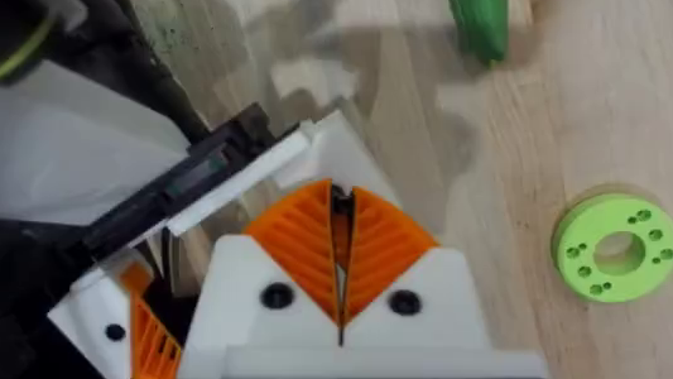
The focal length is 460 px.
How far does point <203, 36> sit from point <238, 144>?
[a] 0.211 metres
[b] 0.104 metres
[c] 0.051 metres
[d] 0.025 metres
[a]

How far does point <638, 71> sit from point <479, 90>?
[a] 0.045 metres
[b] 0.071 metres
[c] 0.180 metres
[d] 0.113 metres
[d]

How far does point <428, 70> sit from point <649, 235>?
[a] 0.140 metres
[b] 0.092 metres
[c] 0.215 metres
[c]

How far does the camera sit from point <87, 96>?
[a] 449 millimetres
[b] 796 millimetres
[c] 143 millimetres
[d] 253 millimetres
[c]

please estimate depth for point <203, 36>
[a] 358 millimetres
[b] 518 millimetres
[a]

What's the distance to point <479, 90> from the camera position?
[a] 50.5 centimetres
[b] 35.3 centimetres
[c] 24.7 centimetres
[b]

